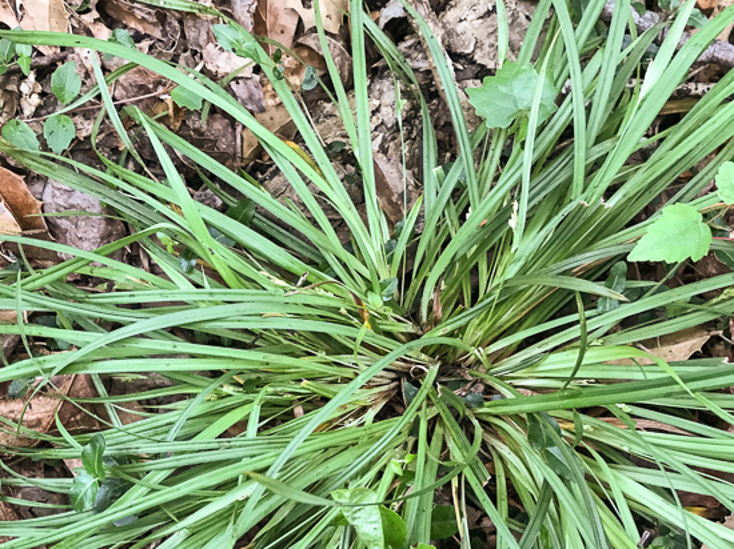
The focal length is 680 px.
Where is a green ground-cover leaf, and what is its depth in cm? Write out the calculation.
Location: (511, 95)
Opposite edges: (471, 101), (555, 88)
Size in pixels = √((555 − 471)² + (101 − 88)²) = 85 px
Real size ≈ 3.8 cm
Depth = focal length × real size / size in pixels = 680 × 3.8 / 85 = 30.4 cm
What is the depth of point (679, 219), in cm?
25.3
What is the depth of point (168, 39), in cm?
41.8
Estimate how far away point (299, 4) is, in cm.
41.3
